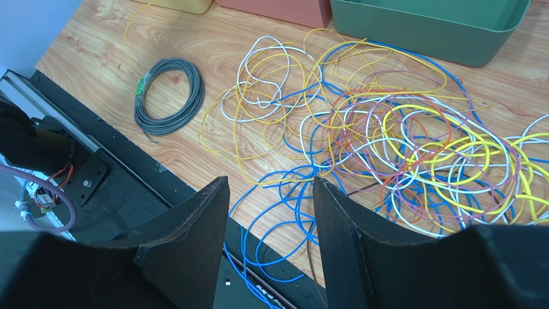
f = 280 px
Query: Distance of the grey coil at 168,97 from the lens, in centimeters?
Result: 41.6 centimeters.
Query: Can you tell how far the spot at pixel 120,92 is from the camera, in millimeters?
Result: 453 millimeters.
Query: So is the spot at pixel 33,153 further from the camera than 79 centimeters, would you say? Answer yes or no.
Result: No.
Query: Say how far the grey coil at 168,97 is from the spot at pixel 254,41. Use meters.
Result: 0.152 meters.
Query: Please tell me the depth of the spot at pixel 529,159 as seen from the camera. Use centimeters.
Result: 25.2 centimeters.
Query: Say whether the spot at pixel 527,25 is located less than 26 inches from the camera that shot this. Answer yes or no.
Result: Yes.
